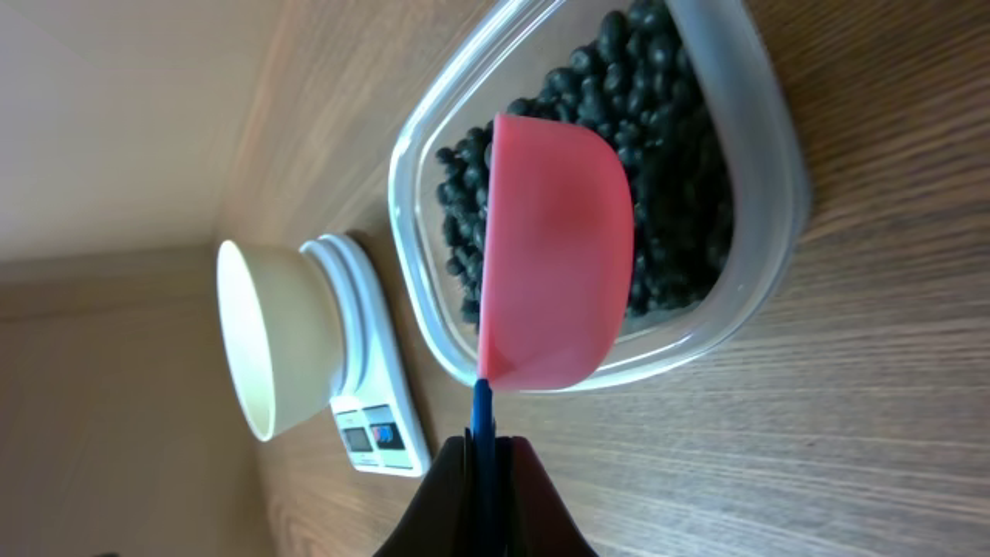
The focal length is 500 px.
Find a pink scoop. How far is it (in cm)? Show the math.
Position in the image: (559, 234)
Edge pixels: (549, 389), (567, 124)
Size in pixels = sqrt((567 - 549)^2 + (389 - 124)^2) = 266 px
Physical size ≈ 6.3 cm
Depth = focal length * physical size / size in pixels = 500 * 6.3 / 266 = 11.8 cm
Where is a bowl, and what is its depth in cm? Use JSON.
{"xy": [523, 39], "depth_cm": 16.1}
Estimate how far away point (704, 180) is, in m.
0.14
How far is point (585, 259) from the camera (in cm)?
11.0
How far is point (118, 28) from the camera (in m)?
0.48
